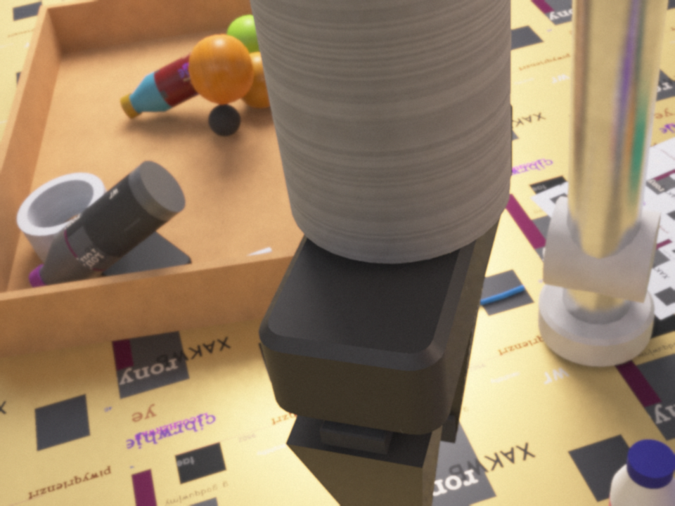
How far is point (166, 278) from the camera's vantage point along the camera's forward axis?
0.868 metres

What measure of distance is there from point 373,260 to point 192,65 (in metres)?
0.890

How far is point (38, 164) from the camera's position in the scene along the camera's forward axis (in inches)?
45.23

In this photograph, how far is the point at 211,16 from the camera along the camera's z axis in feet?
4.384

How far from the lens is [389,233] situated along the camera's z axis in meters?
0.215

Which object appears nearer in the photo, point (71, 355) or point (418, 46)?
point (418, 46)

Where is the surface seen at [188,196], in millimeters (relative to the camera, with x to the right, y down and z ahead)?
(-170, -65, 1067)

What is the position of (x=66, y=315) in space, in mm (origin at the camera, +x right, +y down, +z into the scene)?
(-258, 59, 887)

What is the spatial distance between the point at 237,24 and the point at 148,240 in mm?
363

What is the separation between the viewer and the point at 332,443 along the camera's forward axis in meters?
0.228

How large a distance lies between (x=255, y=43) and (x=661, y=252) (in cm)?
58.5

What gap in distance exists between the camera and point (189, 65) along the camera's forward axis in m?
1.074

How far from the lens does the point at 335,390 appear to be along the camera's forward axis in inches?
8.46

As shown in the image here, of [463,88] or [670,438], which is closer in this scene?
[463,88]

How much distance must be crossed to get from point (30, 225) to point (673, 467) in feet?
2.230

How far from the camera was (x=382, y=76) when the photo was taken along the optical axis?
0.187 meters

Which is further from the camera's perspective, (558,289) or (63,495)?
(558,289)
